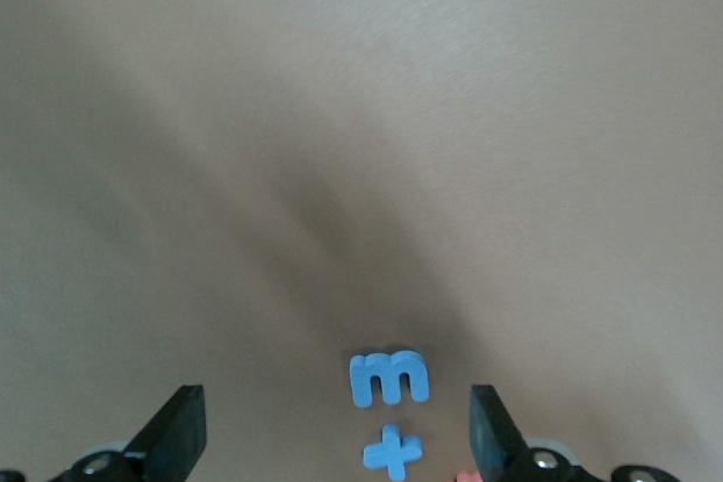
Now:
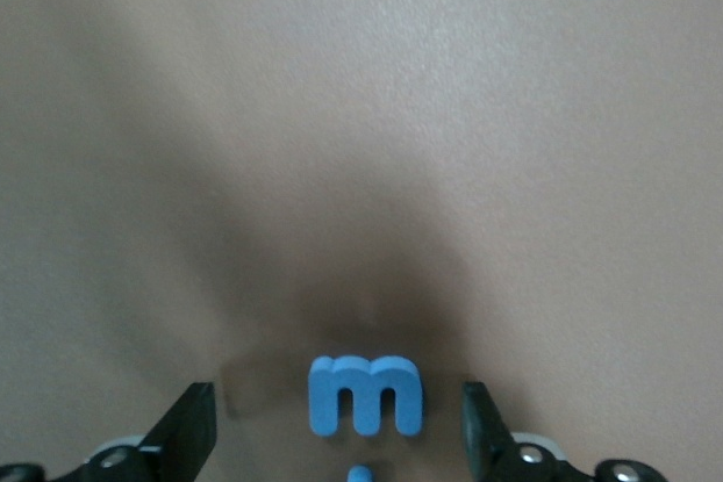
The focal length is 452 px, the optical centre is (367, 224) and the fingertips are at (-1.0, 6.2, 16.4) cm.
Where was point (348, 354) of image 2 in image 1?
[374, 352]
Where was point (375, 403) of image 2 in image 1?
[396, 383]
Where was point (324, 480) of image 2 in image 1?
[367, 434]
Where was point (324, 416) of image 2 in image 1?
[363, 395]
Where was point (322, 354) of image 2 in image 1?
[357, 353]
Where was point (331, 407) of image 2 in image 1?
[367, 388]
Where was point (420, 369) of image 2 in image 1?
[425, 358]
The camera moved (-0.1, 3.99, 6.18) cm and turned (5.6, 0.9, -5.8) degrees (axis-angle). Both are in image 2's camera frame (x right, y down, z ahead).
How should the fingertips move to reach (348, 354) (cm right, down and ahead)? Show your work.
Same point in image 1: (374, 352)
Lens distortion: small
Without the rotation = (374, 352) rotated by (-5.6, -0.9, 5.8) degrees = (351, 401)
Disparity in y = 401 - 354 = 47 px
Pixels from centre = 401 - 224 = 177 px
Depth = (focal length × move down - pixels from centre × move ahead) / disparity = (452 × 3.99 - 177 × 6.18) / 47 = (1803.48 - 1093.86) / 47 = 709.62 / 47 = 15.1 cm
Right of the camera = (x - centre x) × depth / focal length = (348 - 367) × 15.1 / 452 = -0.6 cm
Down from the camera = (y - centre y) × depth / focal length = (354 - 224) × 15.1 / 452 = 4.3 cm
Offset = (right, down, depth) - fingertips = (-0.6, 4.3, 15.1) - (-1.0, 6.2, 16.4) = (0.4, -1.9, -1.3) cm
Between the fingers? no
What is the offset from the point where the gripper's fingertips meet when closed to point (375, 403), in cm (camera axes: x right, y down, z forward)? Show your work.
Same point in image 1: (396, 383)
Lens distortion: small
Without the rotation = (396, 383) rotated by (-5.6, -0.9, 5.8) degrees = (371, 436)
Disparity in y = 436 - 403 = 33 px
Pixels from centre = 436 - 224 = 212 px
Depth = (focal length × move down - pixels from centre × move ahead) / disparity = (452 × 3.99 - 212 × 6.18) / 33 = (1803.48 - 1310.16) / 33 = 493.32 / 33 = 14.9 cm
Right of the camera = (x - centre x) × depth / focal length = (375 - 367) × 14.9 / 452 = 0.3 cm
Down from the camera = (y - centre y) × depth / focal length = (403 - 224) × 14.9 / 452 = 5.9 cm
Offset = (right, down, depth) - fingertips = (0.3, 5.9, 14.9) - (-1.0, 6.2, 16.4) = (1.3, -0.3, -1.5) cm
Between the fingers? yes
